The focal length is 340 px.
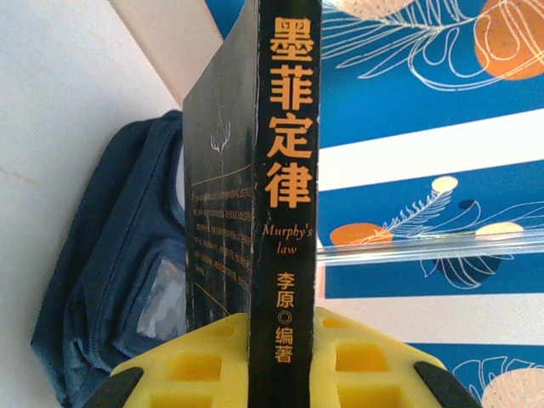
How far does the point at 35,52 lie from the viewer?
0.344 m

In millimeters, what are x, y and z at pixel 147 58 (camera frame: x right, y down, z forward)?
(-194, -223, 514)

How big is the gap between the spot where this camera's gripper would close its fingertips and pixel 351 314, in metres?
0.821

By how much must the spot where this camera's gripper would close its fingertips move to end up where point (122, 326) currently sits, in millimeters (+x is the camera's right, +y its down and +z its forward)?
(-136, 77, 204)

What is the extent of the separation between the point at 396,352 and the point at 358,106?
21.15 inches

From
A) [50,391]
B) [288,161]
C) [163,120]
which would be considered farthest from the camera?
[163,120]

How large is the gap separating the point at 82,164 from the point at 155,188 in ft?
0.346

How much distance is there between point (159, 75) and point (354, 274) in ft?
2.241

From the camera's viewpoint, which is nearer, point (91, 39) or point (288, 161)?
point (288, 161)

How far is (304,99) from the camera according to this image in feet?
0.211

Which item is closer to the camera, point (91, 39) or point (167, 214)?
point (167, 214)

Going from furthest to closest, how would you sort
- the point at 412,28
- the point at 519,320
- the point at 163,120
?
the point at 519,320 > the point at 412,28 > the point at 163,120

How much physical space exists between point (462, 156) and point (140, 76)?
0.575m

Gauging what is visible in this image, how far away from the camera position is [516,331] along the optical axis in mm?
707

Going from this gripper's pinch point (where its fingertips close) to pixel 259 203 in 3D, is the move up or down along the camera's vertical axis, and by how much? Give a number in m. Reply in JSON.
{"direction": "up", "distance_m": 0.034}

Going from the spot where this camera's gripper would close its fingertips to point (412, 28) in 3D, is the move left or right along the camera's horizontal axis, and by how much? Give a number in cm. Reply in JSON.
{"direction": "right", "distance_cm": 18.7}

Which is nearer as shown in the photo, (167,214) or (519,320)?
(167,214)

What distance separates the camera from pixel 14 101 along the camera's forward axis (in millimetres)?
319

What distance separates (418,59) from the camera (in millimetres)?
479

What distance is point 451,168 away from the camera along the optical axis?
646 millimetres

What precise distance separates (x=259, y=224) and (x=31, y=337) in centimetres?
34.9

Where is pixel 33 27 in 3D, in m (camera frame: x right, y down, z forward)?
(-0.250, -0.182, 0.346)

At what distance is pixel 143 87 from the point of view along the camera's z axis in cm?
49.7

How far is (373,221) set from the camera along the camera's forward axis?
819 mm

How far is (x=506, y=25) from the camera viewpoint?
16.96 inches

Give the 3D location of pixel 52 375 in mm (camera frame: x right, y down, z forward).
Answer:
(-195, 153, 293)

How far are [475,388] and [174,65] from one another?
2.756 ft
